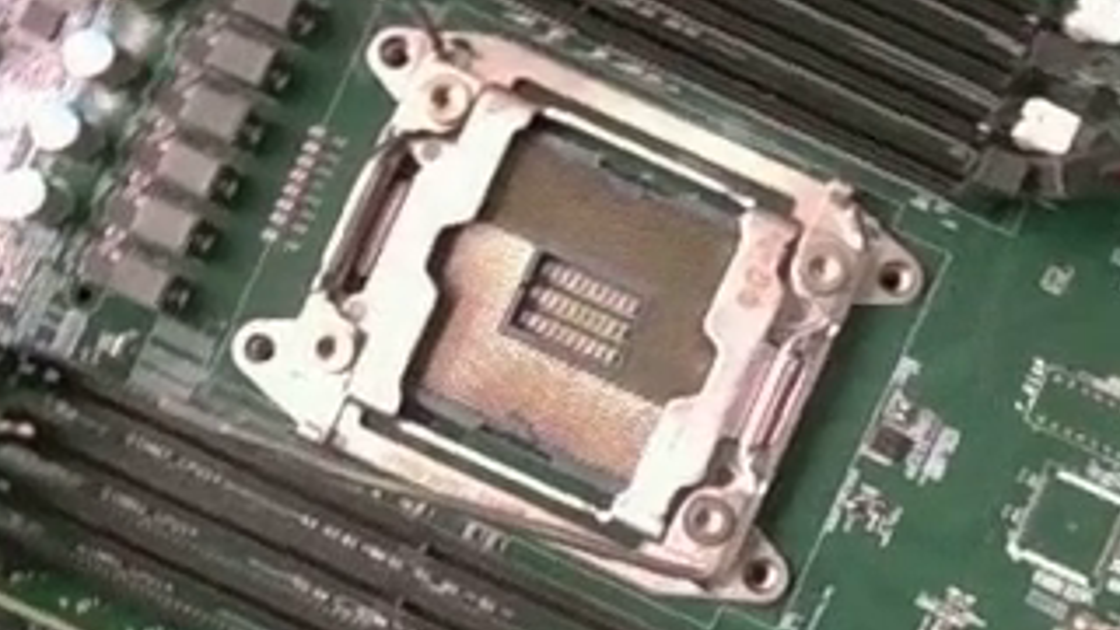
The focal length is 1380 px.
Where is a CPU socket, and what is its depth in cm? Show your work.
Pixel: (568, 323)
Edge pixels: (344, 212), (799, 411)
Size in pixels = √((799 − 344)² + (411 − 212)²) = 497 px
Real size ≈ 8.4 cm
Depth = focal length × real size / size in pixels = 1380 × 8.4 / 497 = 23.3 cm
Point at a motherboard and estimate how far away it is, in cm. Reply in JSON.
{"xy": [390, 428], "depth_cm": 23.6}
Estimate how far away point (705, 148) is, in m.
0.237
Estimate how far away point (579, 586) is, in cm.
23.7
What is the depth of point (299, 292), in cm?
23.7
